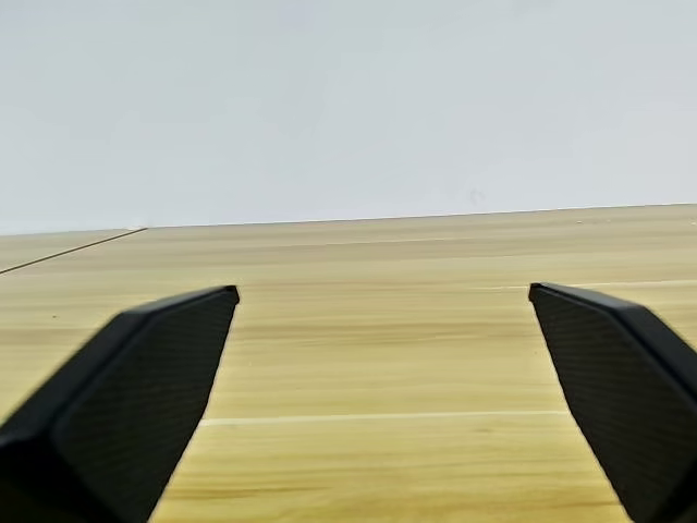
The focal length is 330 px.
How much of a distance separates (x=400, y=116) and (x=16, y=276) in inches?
26.17

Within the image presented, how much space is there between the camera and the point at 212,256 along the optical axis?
0.526 metres

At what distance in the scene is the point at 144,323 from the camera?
2.43 inches

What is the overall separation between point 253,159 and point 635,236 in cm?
64.6

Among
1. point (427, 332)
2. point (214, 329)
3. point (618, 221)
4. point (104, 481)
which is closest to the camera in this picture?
point (104, 481)

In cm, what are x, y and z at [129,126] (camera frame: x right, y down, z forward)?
(-41.2, -28.2, 60.3)

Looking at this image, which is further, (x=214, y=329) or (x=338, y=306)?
(x=338, y=306)

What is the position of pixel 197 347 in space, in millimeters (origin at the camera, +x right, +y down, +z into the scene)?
(-37, 16, 79)

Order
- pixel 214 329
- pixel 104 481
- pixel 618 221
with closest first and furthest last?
pixel 104 481 < pixel 214 329 < pixel 618 221

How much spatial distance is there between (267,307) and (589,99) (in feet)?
2.119

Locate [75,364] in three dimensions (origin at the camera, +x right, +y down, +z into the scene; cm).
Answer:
(-4.4, 1.3, 5.2)

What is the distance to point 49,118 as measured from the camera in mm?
593

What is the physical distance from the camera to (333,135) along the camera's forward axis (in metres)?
0.608

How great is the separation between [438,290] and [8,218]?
85.5 centimetres

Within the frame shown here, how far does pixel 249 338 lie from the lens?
292mm

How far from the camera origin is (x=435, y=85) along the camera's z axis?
570 mm

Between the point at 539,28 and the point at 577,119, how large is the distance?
6.42 inches

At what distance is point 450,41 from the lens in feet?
1.789

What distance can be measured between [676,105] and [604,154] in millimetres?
137

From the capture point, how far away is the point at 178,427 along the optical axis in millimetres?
71

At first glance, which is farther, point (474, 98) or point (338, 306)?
point (474, 98)

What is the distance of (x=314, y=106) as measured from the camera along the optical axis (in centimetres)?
58.9

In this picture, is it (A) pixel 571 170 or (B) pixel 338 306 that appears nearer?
(B) pixel 338 306
